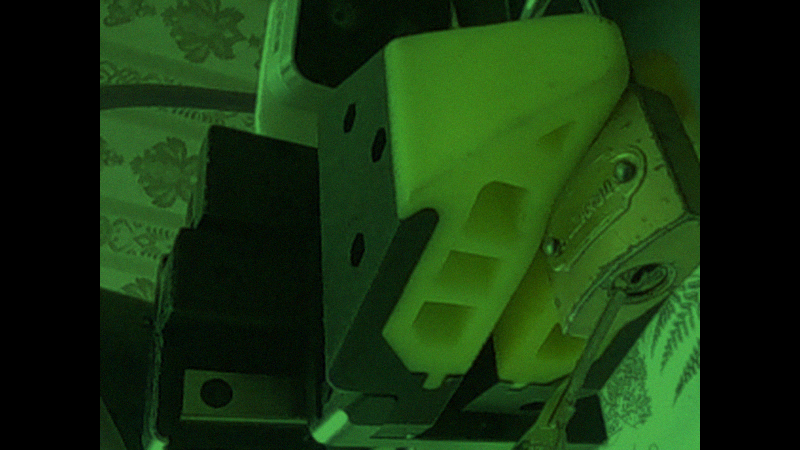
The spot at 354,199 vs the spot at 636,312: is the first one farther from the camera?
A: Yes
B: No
A
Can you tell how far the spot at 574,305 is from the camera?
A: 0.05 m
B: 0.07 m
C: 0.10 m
C
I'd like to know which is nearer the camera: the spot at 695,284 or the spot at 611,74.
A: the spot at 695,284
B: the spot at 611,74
B
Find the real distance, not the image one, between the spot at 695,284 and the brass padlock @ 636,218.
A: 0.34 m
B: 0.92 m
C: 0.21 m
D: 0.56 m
C
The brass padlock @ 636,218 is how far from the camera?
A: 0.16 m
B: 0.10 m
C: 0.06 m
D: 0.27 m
B
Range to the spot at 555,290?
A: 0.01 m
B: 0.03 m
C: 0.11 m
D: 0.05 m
C
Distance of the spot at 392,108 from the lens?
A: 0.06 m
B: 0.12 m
B
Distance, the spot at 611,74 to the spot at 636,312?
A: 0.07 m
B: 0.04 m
B
